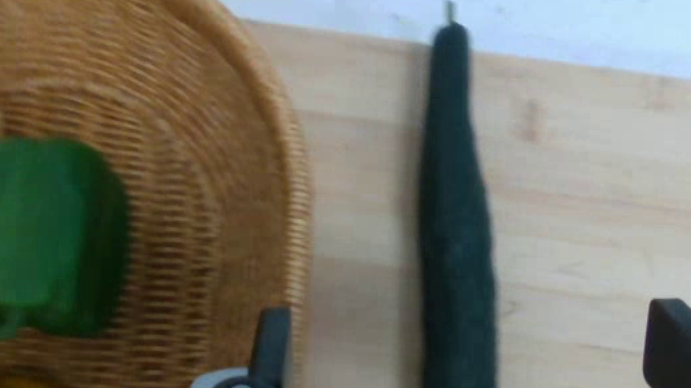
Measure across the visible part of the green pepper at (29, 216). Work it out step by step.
Physical size ≈ 7.7 cm
Edges: (26, 325), (32, 138)
Apparent size = √((32 - 26)² + (325 - 138)²) = 187 px
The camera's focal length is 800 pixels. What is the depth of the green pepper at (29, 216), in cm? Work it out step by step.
Depth = focal length × physical size / apparent size = 800 × 7.7 / 187 = 32.9 cm
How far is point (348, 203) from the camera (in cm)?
38.9
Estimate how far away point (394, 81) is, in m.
0.405
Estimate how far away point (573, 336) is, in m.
0.375
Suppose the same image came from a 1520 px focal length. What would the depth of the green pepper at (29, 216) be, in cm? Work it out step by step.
Depth = focal length × physical size / apparent size = 1520 × 7.7 / 187 = 62.6 cm
